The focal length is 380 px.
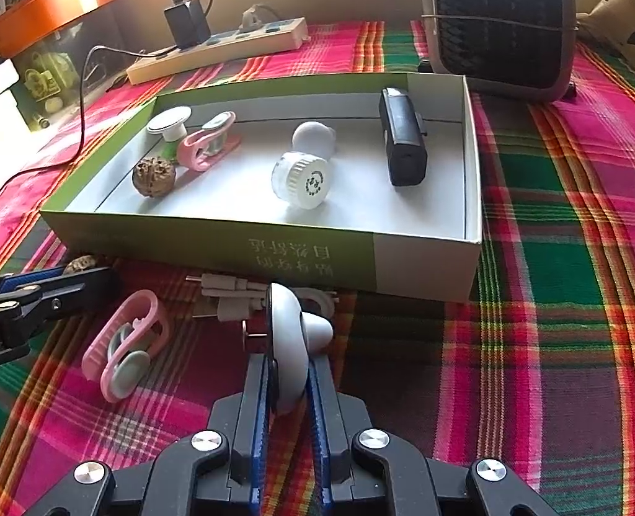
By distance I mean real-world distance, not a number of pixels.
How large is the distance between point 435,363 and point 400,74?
177 millimetres

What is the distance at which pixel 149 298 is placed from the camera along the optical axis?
15.3 centimetres

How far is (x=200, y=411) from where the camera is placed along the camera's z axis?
0.133 m

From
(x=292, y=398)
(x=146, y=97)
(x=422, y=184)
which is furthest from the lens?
(x=146, y=97)

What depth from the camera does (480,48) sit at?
23.0 centimetres

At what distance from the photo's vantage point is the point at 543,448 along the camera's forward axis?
102mm

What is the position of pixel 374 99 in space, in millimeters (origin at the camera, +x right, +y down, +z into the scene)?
(40, -105, 238)

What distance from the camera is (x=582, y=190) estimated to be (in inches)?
7.07

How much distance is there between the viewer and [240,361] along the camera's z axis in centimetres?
14.5

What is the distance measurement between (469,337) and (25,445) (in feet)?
0.671

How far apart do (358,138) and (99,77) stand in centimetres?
56.7

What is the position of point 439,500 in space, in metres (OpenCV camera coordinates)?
(0.026, 0.048, 0.063)

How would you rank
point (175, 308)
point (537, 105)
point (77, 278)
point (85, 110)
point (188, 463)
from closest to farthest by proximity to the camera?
point (188, 463), point (77, 278), point (175, 308), point (537, 105), point (85, 110)

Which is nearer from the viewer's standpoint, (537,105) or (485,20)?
(485,20)

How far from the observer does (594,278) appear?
0.462ft

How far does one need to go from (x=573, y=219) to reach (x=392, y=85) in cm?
13.7

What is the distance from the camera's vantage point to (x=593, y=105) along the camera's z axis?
0.800ft

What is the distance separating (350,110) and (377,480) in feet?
0.761

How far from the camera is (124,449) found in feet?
0.406

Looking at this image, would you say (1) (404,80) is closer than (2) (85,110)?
Yes

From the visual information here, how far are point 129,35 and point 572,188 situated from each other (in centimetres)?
73.9

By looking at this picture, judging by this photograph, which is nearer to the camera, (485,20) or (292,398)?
(292,398)

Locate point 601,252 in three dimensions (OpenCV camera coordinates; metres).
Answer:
(0.139, -0.004, 0.149)
